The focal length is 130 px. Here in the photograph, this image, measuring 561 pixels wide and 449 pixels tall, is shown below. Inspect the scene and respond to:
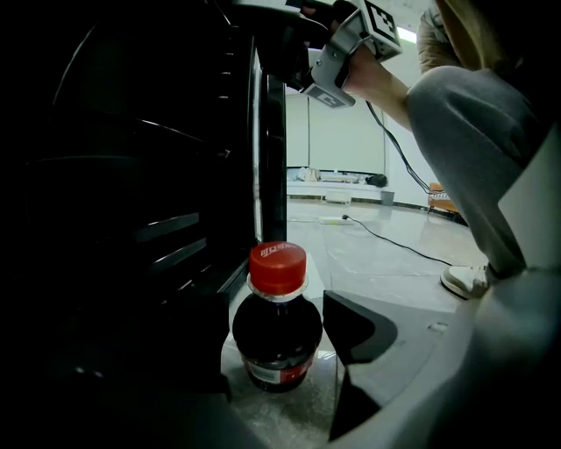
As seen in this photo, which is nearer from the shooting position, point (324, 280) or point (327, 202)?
point (324, 280)

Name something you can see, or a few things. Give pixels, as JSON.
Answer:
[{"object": "soda bottle", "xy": [277, 338]}, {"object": "red cap", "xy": [277, 267]}]

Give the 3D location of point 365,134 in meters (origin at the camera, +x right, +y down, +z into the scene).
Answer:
(1.962, -2.088, 2.358)

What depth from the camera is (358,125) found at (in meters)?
2.347

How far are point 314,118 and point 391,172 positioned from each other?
2149 mm

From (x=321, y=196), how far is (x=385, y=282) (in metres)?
2.699

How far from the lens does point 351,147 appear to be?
8.277 feet

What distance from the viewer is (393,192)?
2.196 metres

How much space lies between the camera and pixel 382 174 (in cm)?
227.6

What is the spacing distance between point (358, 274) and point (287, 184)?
9.166 ft

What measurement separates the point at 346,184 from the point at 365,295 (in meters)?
2.828

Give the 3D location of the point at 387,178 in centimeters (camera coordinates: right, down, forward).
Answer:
(239.9, -105.6, 237.9)

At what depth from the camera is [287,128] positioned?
2.740 m

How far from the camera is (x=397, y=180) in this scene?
229.9cm

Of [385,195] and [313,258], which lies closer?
[313,258]

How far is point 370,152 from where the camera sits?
2426 millimetres

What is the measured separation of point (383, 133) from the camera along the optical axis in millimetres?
2233

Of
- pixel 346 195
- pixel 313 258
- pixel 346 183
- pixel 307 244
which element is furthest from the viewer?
pixel 346 183
